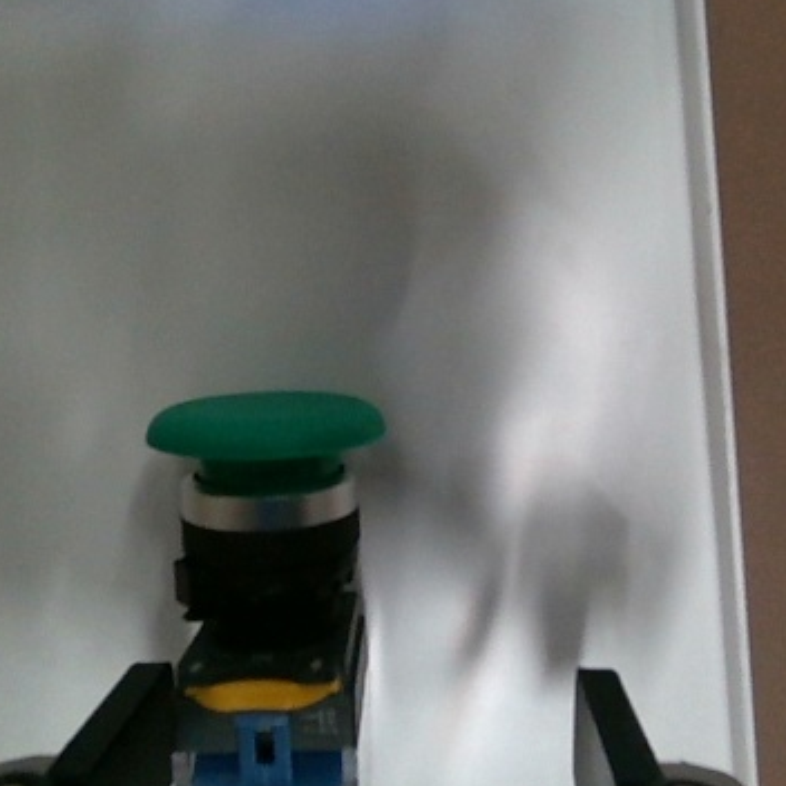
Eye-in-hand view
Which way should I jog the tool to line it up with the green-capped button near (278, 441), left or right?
The green-capped button near (278, 441) is positioned to the gripper's left.
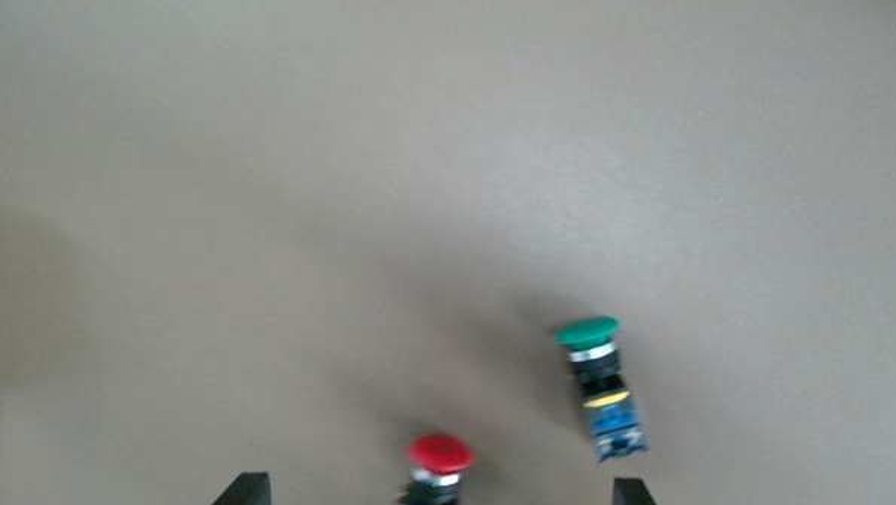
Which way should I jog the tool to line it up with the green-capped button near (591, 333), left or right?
The green-capped button near (591, 333) is positioned to the gripper's right.
